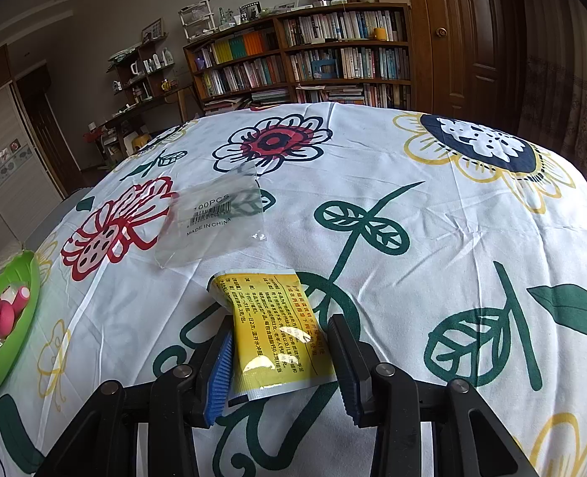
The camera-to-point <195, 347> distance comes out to 13 centimeters.
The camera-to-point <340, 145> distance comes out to 25 centimeters.
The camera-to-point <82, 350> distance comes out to 13 centimeters.
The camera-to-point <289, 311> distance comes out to 12 centimeters.
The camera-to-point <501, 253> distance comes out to 13 centimeters.
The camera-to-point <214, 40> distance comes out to 146 centimeters.
